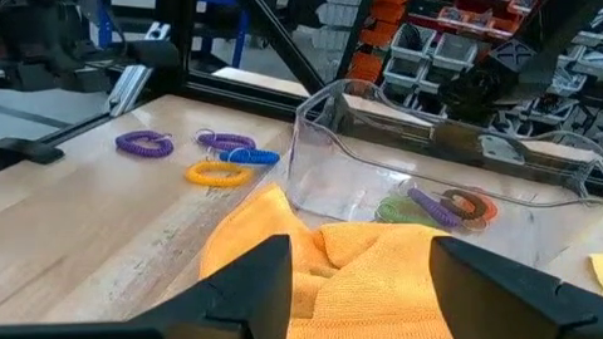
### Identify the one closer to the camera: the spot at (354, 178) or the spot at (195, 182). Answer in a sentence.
In the comparison between the spot at (354, 178) and the spot at (195, 182), the closer to the camera is the spot at (354, 178).

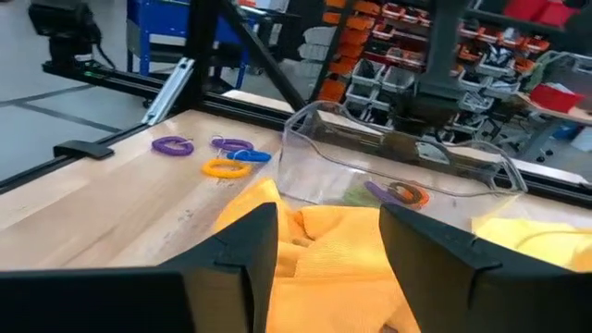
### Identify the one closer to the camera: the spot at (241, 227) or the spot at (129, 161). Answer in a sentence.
In the comparison between the spot at (241, 227) and the spot at (129, 161), the closer to the camera is the spot at (241, 227).

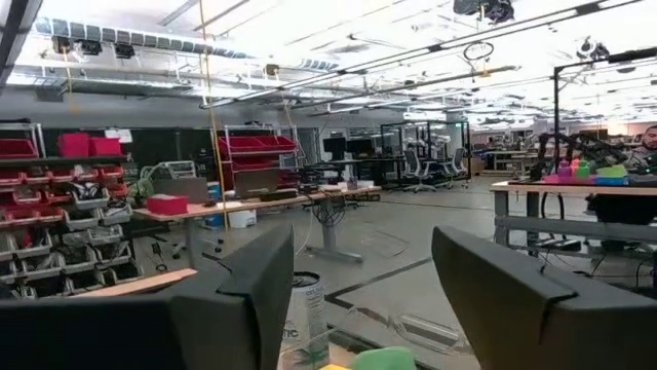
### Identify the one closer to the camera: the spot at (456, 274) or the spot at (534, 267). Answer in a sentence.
In the comparison between the spot at (456, 274) and the spot at (534, 267), the closer to the camera is the spot at (534, 267).

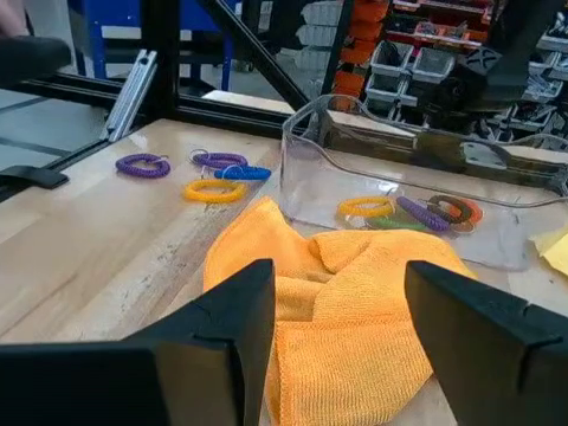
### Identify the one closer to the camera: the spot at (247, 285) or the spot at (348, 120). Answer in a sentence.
In the comparison between the spot at (247, 285) and the spot at (348, 120), the closer to the camera is the spot at (247, 285).

